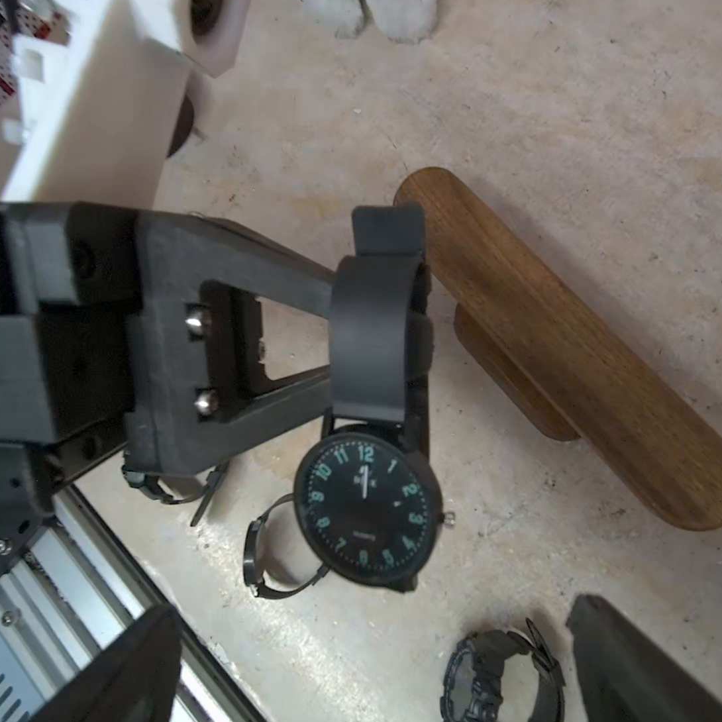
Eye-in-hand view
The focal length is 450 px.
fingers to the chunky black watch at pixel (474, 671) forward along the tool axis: 9.9 cm
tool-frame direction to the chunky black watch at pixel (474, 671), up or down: down
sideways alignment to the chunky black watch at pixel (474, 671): 5.9 cm to the right
